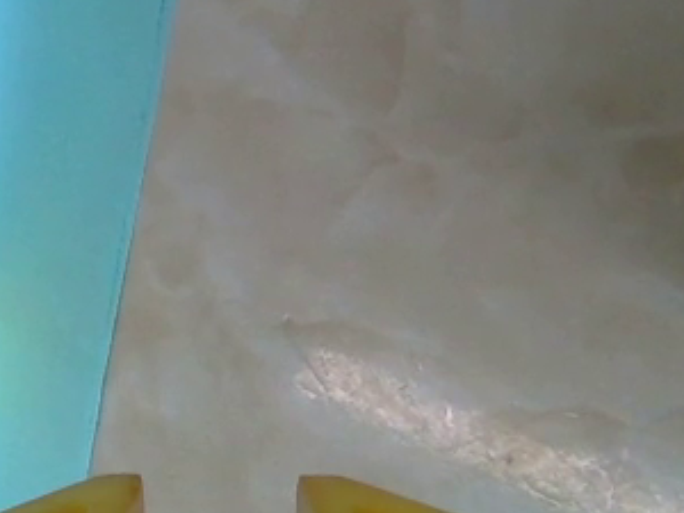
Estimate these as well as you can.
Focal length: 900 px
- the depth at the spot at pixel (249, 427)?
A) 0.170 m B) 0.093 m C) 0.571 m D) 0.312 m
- A
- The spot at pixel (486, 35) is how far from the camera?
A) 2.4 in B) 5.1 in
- B
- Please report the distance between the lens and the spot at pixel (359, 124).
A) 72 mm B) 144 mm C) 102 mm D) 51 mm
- B
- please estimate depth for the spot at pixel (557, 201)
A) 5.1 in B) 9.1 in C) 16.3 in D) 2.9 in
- A
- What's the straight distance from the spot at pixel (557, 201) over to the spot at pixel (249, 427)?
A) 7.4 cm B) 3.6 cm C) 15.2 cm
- A
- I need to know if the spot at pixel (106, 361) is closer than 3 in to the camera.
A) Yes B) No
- B
